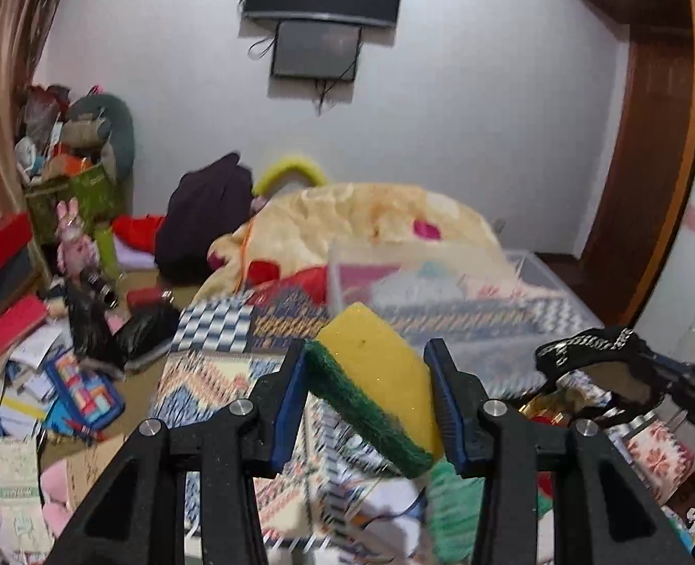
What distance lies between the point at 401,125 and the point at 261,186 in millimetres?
786

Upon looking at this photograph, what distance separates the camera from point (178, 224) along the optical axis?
0.76m

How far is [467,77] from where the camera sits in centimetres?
134.7

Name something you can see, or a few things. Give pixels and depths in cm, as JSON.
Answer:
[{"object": "patterned bedspread", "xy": [214, 388], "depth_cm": 25.7}]

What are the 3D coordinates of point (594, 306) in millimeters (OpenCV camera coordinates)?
(1711, 191, 1722)

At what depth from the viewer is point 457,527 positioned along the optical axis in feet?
0.42

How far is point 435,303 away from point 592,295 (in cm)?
215.8

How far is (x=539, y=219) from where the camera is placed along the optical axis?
1.89m

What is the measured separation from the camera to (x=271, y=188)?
5.096ft

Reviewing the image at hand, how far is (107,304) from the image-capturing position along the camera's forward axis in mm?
678

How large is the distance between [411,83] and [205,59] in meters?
1.04

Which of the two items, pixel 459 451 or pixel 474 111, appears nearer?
pixel 459 451

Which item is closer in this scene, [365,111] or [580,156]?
[365,111]

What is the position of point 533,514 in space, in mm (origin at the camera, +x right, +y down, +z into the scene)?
(34, 46, 41)

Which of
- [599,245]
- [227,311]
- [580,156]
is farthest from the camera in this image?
[599,245]

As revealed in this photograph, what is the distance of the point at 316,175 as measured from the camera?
1.54 metres

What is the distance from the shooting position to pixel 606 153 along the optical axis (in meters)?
1.61

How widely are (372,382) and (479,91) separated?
5.949ft
